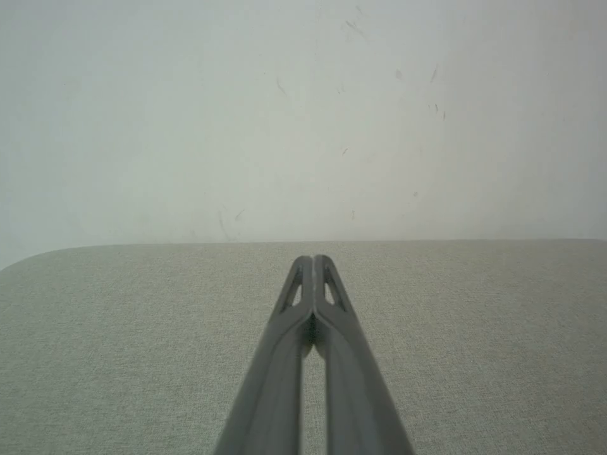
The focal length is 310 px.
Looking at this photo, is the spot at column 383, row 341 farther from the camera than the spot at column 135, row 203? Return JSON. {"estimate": false}
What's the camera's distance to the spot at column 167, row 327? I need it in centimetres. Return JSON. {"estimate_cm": 30.9}
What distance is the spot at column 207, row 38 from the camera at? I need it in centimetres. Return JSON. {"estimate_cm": 48.2}
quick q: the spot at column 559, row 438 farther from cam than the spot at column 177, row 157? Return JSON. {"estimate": false}
